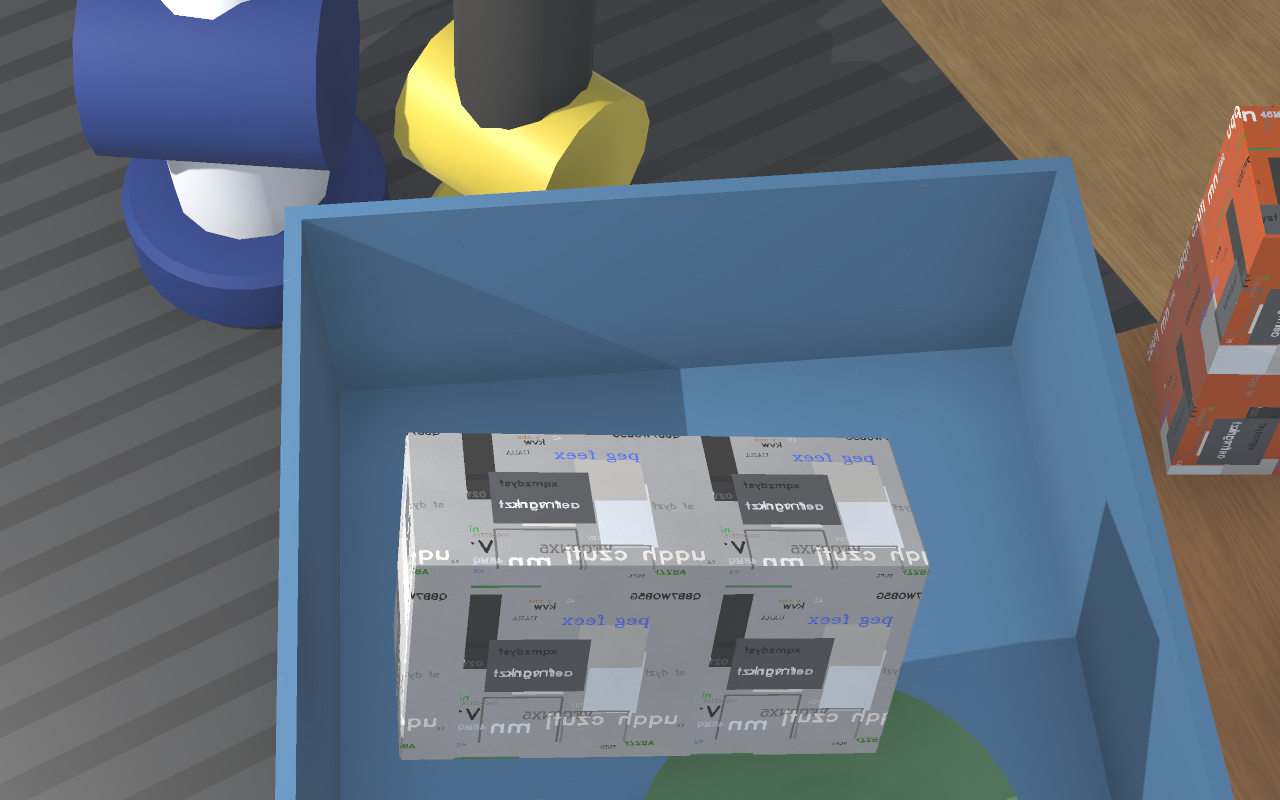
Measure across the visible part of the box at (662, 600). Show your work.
Actual span ≈ 11.0 cm
Edge pixels: (662, 436), (662, 755)
Span in pixels = 755 − 436 = 319 px
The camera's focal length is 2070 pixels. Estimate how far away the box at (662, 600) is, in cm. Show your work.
Distance from the camera = focal length × actual span ÷ span in pixels = 2070 × 11.0 ÷ 319 = 71.4 cm
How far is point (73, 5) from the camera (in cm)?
100.3
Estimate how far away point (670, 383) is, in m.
0.877
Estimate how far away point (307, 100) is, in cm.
79.4
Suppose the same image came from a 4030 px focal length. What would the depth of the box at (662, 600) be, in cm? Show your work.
Distance from the camera = focal length × actual span ÷ span in pixels = 4030 × 11.0 ÷ 319 = 139.0 cm
